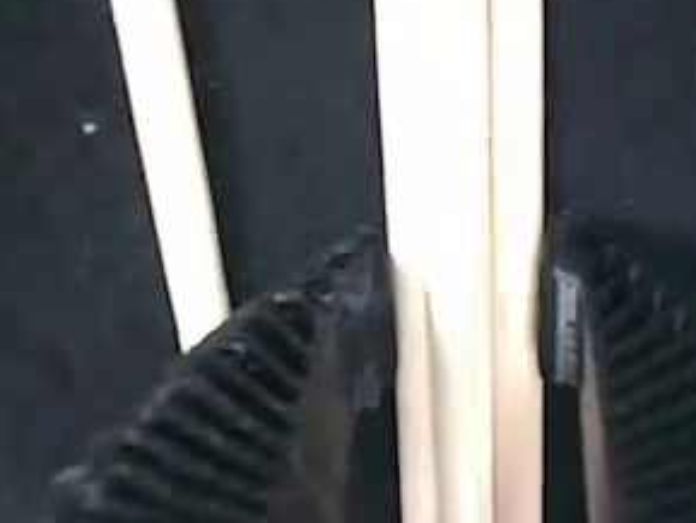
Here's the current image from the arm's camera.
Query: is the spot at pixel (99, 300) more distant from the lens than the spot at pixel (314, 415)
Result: yep
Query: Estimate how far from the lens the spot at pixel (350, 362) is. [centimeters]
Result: The distance between the camera and the spot at pixel (350, 362) comes out to 11.7 centimetres.
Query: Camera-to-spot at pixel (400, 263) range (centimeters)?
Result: The spot at pixel (400, 263) lies at roughly 12.3 centimetres from the camera.
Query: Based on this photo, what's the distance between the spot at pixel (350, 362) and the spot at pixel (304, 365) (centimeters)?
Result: The direct distance between the spot at pixel (350, 362) and the spot at pixel (304, 365) works out to 1.0 centimetres.
